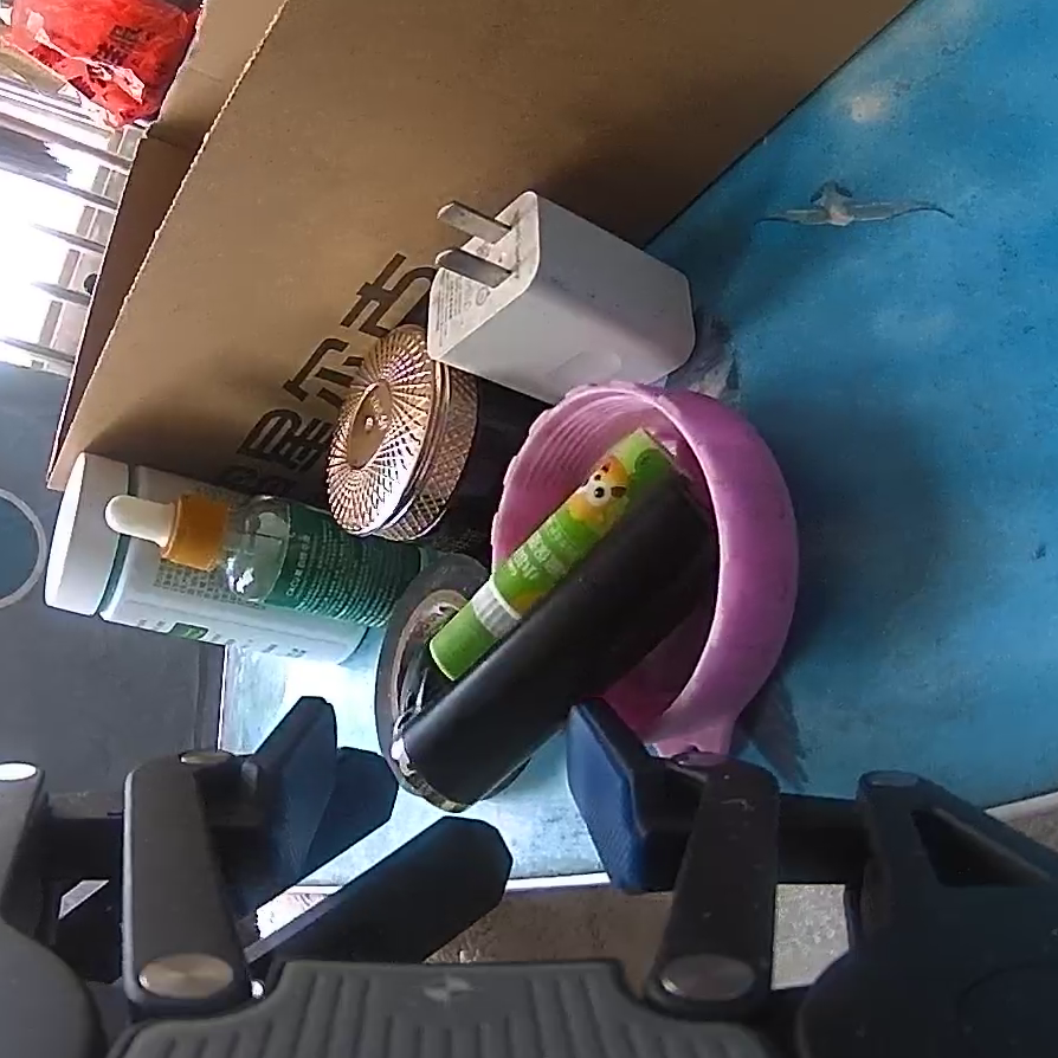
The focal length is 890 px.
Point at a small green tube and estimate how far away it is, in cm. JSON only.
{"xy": [636, 463], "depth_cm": 17.0}
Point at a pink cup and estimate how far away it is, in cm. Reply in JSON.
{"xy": [702, 676], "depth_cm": 14.7}
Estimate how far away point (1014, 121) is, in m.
0.130
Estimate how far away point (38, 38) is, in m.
1.218
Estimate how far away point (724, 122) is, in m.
0.185
